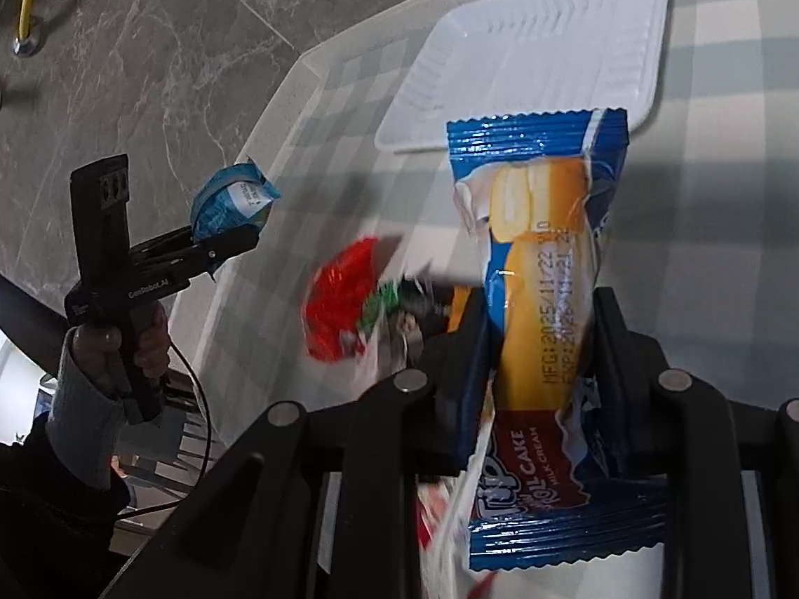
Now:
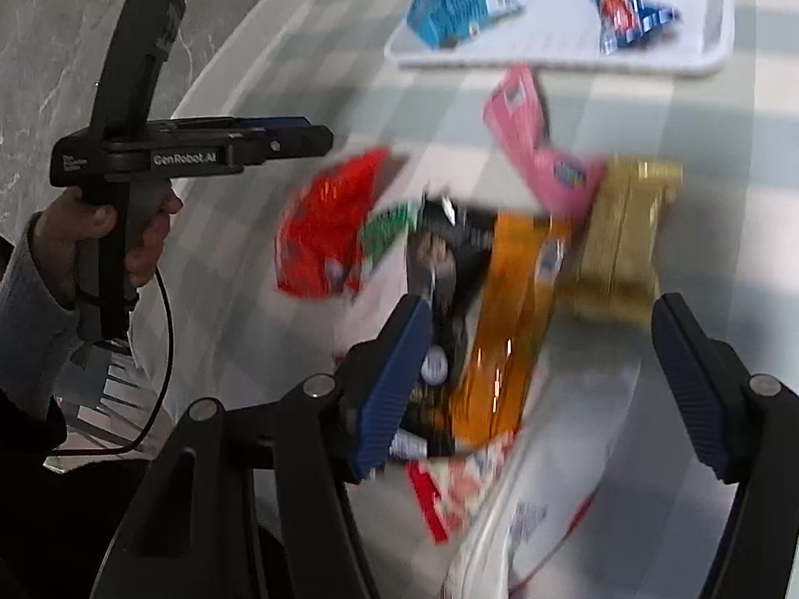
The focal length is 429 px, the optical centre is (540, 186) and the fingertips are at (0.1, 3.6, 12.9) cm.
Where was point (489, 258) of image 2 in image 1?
[448, 326]
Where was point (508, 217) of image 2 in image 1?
[464, 289]
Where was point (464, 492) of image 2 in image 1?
[438, 509]
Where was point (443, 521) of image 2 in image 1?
[429, 531]
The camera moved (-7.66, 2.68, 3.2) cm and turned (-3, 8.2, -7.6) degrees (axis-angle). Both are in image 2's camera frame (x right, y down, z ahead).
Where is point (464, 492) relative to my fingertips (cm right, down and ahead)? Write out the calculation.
Same point in image 1: (438, 509)
Lens distortion: too large to triangulate
Depth ≈ 16.3 cm
Right of the camera ≈ -3.6 cm
Down from the camera ≈ 14.5 cm
From the fingertips = (right, down, depth) − fingertips = (-3.6, 14.5, 16.3) − (0.1, 3.6, 12.9) = (-3.7, 10.9, 3.4) cm
Between the fingers? no
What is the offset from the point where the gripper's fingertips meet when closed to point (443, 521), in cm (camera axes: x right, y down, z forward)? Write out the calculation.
Same point in image 1: (429, 531)
Lens distortion: too large to triangulate
Depth ≈ 16.1 cm
Right of the camera ≈ -4.8 cm
Down from the camera ≈ 16.7 cm
From the fingertips = (right, down, depth) − fingertips = (-4.8, 16.7, 16.1) − (0.1, 3.6, 12.9) = (-4.9, 13.1, 3.2) cm
Between the fingers? no
